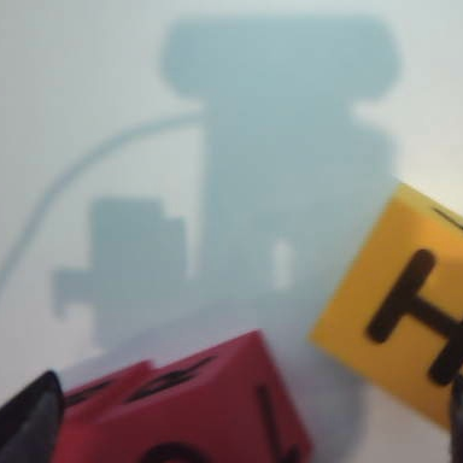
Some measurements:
<question>How far does the hand need to go straight ahead to be even with the block located at x=435, y=300? Reply in plain English.</question>
<answer>The along-axis distance from the fingertips to the block located at x=435, y=300 works out to 47 millimetres.</answer>
<question>How far should you strafe to line up with the block located at x=435, y=300? Reply in plain English.</question>
<answer>Measured left/right from the fingertips, the block located at x=435, y=300 sits 43 millimetres to the right.</answer>
